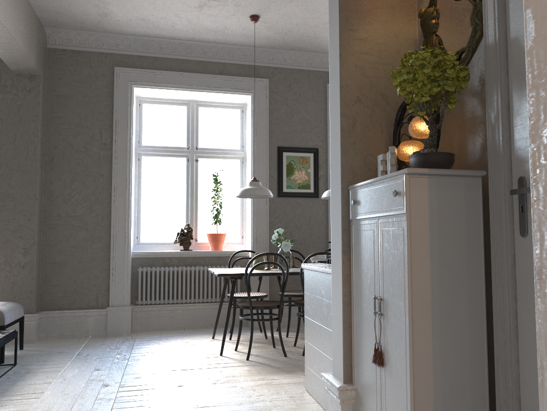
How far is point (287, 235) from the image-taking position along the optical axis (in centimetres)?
594

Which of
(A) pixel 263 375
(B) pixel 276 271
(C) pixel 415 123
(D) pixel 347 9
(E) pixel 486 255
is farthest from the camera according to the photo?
(B) pixel 276 271

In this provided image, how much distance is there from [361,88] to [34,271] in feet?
13.4

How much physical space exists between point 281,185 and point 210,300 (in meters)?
1.59

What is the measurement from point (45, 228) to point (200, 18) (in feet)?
9.07

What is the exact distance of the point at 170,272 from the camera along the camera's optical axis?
5.73m

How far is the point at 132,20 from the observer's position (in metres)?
5.19

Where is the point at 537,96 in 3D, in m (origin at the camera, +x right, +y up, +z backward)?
(0.38, 0.16, -0.69)

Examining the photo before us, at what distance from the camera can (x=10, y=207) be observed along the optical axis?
516 centimetres

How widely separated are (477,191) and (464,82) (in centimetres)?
47

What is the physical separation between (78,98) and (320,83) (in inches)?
111

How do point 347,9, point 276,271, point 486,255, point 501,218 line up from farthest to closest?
point 276,271 > point 347,9 > point 486,255 > point 501,218

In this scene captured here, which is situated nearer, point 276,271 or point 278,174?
point 276,271

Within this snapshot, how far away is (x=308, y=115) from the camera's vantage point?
20.0ft

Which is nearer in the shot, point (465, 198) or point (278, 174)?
point (465, 198)

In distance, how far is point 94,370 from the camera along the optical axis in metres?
3.96

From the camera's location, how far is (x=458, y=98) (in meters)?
2.31

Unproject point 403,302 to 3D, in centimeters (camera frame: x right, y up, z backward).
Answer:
(52, -39, -194)

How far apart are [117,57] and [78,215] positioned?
6.02ft

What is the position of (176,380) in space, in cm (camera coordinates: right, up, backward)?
(-71, -128, -364)

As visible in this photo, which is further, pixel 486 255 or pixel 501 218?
pixel 486 255

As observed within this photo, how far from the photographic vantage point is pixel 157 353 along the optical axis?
452cm

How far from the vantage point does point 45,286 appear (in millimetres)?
5358
